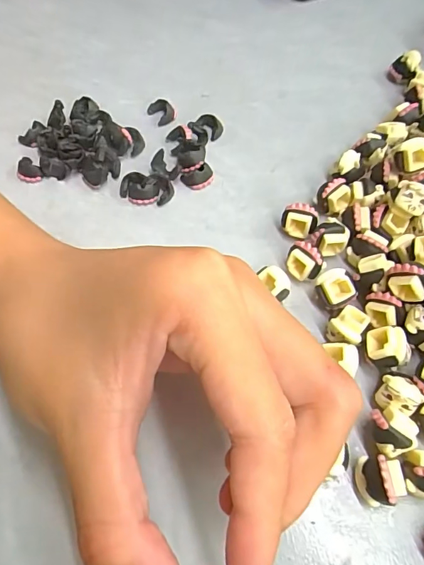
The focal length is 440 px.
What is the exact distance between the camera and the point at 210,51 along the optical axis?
27.9 centimetres

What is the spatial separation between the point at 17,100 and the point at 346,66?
200mm

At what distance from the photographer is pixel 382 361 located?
0.549 feet

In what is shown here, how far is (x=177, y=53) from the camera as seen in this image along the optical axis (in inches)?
11.00

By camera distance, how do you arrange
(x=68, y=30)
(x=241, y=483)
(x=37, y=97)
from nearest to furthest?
(x=241, y=483) → (x=37, y=97) → (x=68, y=30)

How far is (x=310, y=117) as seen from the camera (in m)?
0.249

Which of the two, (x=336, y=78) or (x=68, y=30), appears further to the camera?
(x=68, y=30)

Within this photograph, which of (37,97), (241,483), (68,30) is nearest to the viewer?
(241,483)

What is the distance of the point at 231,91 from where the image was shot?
26.0 centimetres

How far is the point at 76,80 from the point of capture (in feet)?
0.888

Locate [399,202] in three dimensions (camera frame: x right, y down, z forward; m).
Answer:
(0.080, -0.035, 0.188)

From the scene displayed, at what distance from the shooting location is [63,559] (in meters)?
0.146

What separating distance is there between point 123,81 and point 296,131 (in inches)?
4.42

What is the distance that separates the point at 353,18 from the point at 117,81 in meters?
0.165

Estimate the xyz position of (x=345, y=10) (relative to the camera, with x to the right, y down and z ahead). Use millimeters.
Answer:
(92, -188, 302)

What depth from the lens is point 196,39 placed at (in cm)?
28.6

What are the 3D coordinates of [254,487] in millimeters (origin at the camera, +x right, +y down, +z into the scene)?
(10, 48, 103)

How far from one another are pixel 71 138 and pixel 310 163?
0.127 metres

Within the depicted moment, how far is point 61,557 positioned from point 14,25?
1.048 ft

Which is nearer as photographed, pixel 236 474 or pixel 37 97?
pixel 236 474

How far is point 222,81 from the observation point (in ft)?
0.865

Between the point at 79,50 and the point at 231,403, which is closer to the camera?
the point at 231,403

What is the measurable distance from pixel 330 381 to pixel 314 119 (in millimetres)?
180
